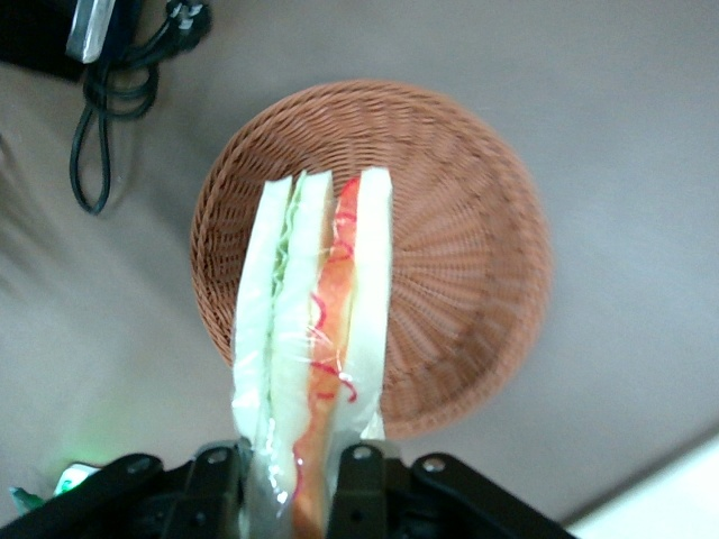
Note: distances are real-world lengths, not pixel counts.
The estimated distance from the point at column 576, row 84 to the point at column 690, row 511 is 39 centimetres.
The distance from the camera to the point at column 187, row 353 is 46 centimetres.
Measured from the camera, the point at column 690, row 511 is 39 centimetres away.
